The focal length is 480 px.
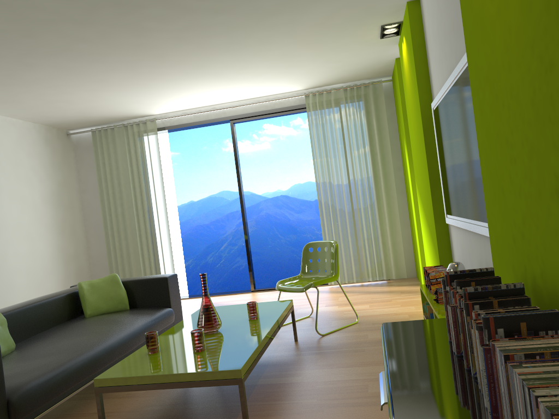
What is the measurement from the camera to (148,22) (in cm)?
366

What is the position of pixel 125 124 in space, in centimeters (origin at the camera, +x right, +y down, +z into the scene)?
(-219, -121, 687)

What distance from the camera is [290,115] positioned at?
1284 centimetres

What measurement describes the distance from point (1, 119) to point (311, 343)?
4.58 m

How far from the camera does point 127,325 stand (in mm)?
3771

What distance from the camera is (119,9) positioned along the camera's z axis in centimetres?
338

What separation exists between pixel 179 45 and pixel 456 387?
12.2 ft

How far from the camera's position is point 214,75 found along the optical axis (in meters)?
5.25

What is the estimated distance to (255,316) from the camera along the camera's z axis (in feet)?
11.4

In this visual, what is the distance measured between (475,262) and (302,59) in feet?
9.79

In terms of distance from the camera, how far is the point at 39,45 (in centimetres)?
382

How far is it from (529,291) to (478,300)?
0.41 m

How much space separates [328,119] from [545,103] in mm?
5129

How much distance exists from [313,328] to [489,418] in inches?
132

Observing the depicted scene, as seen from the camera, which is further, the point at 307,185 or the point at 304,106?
the point at 307,185

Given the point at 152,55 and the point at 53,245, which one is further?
the point at 53,245

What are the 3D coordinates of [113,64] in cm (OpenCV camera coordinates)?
(-154, -135, 448)

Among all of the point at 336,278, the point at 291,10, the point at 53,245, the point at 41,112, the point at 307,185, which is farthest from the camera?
the point at 307,185

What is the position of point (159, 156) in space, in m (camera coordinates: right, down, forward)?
(-1.69, -0.75, 6.79)

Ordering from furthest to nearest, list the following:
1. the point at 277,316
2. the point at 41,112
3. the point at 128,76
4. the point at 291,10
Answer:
the point at 41,112, the point at 128,76, the point at 291,10, the point at 277,316

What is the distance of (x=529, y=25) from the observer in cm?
135

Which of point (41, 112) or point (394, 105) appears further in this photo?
point (394, 105)

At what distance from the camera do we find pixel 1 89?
4797mm
